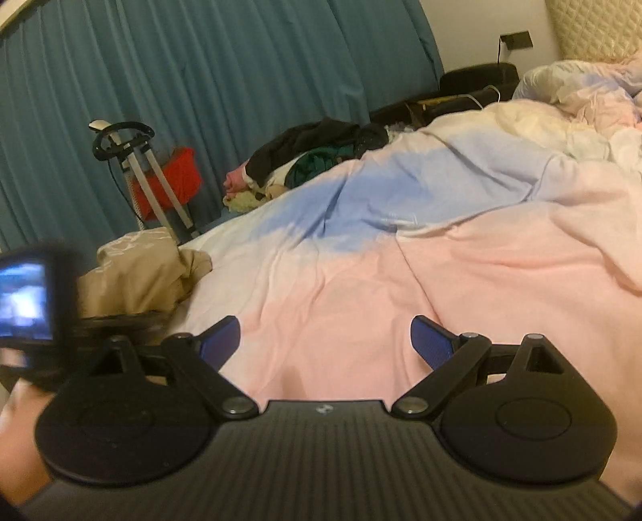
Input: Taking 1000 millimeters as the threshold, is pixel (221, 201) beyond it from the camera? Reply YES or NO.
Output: YES
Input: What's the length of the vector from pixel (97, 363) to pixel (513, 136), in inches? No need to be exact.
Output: It comes to 20 inches.
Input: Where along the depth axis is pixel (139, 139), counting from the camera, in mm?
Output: Looks like 942 millimeters.
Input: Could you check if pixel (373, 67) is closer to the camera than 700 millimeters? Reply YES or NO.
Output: NO
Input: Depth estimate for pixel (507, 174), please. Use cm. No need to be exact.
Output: About 32 centimeters.
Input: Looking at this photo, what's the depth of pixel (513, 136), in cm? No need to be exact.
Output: About 37 centimeters from the camera.
